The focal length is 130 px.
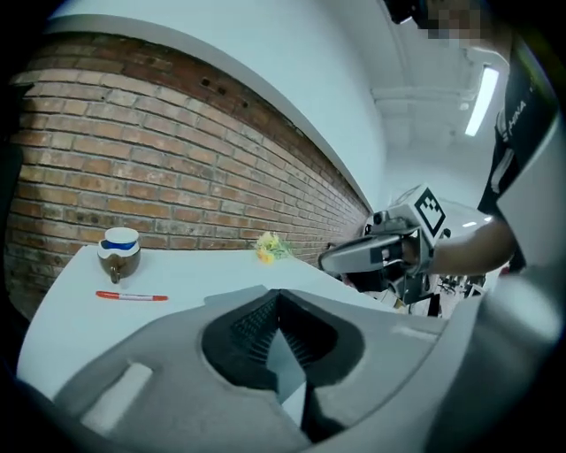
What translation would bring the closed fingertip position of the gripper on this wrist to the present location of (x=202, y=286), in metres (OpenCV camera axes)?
(-0.186, 0.090, 0.160)

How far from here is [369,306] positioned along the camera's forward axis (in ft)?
1.129

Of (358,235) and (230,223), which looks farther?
(358,235)

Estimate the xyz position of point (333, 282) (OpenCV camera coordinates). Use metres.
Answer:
(0.209, 0.225, 0.472)

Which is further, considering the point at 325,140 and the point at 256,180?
the point at 325,140

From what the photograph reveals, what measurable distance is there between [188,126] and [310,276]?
725 mm

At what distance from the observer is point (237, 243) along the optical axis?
65.2 cm

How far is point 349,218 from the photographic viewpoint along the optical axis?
171.3 cm

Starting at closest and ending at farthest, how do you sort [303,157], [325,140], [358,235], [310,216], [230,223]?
[230,223] → [325,140] → [303,157] → [310,216] → [358,235]

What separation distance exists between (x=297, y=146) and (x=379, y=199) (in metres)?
2.796

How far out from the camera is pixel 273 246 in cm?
56.8

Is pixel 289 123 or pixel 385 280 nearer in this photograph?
pixel 385 280

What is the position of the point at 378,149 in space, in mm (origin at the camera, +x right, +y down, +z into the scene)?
(1582, -1204, 1679)

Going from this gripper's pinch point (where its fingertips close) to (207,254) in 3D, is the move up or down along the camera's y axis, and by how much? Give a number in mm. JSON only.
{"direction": "down", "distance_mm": 49}

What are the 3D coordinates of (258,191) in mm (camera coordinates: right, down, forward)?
(-105, -165, 656)

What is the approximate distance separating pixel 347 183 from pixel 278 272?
1.348 m

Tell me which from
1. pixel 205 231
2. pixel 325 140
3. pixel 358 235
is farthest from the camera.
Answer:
pixel 358 235

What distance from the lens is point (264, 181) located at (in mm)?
664

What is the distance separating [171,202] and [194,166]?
0.156 m

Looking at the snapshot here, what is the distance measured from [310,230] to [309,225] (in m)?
0.063

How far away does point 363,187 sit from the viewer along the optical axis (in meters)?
1.403

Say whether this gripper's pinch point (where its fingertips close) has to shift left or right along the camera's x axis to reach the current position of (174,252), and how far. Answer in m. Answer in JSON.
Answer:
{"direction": "left", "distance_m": 0.338}

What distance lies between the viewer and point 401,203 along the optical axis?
14.0 cm

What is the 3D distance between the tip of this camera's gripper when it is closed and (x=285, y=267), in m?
0.410

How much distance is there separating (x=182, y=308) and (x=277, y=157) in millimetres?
723

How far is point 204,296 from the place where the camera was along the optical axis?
0.789ft

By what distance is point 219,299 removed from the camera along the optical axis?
0.820 feet
